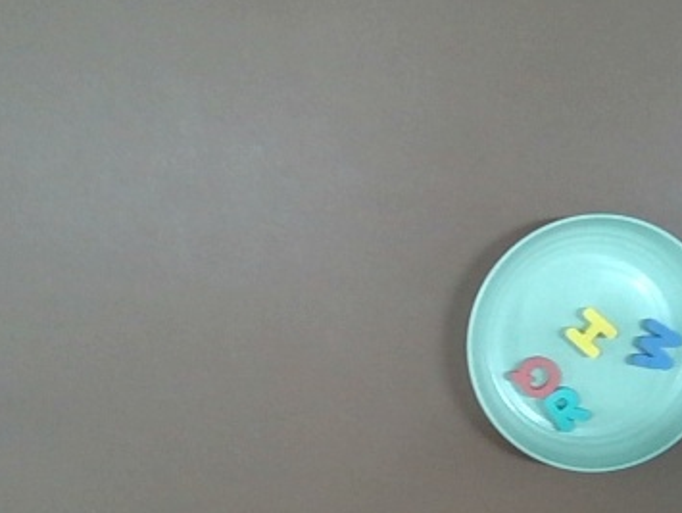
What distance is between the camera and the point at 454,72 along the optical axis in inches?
22.82

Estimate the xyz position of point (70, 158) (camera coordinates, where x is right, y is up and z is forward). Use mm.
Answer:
(-206, 73, 609)

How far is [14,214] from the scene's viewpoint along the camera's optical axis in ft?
2.015

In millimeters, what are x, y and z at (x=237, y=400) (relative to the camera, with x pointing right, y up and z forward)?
(-82, -116, 600)

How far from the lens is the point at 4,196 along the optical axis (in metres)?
0.615

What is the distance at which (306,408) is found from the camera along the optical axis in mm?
595

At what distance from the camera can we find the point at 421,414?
586mm

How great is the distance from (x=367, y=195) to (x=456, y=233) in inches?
2.94

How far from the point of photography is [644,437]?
0.553 m

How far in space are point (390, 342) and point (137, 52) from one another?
0.293 m

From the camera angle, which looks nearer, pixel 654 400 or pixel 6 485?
pixel 654 400

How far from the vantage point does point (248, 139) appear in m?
0.596

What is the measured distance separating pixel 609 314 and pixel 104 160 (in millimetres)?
410

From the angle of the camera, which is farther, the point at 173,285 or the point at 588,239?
the point at 173,285

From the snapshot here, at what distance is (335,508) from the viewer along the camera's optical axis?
59.4 cm

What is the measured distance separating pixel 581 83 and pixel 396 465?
0.333m

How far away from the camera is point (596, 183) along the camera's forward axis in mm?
570

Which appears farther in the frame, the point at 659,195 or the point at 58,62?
the point at 58,62

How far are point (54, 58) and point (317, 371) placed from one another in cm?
31.0

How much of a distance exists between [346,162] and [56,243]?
0.235m

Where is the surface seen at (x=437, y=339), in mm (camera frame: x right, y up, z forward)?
(76, -65, 584)
